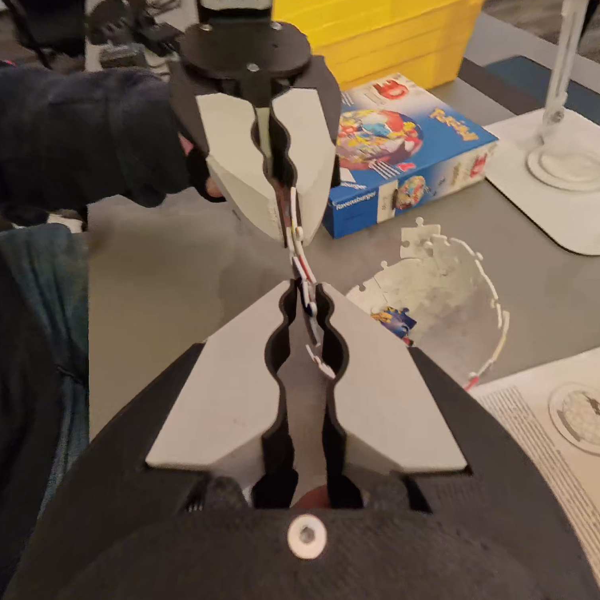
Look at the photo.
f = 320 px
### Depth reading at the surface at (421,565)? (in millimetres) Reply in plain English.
The distance between the lens and the surface at (421,565) is 44 mm.

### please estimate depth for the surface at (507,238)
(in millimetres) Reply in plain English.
The surface at (507,238) appears at a camera distance of 322 mm.

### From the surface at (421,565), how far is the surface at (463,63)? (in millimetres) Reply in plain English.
Going straight from the surface at (421,565) to the surface at (463,63) covers 692 mm.

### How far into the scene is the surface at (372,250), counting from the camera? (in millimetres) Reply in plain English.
From where the picture was taken, the surface at (372,250) is about 335 mm away.

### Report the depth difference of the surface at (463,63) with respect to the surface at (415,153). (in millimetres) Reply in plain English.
With the surface at (415,153) set to zero depth, the surface at (463,63) sits at 197 mm.

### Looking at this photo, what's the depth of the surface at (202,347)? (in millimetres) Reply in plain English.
The surface at (202,347) appears at a camera distance of 94 mm.

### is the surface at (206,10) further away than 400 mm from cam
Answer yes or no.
No.

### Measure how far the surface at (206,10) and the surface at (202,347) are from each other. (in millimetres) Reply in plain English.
A straight line from the surface at (206,10) to the surface at (202,347) would be 201 mm long.

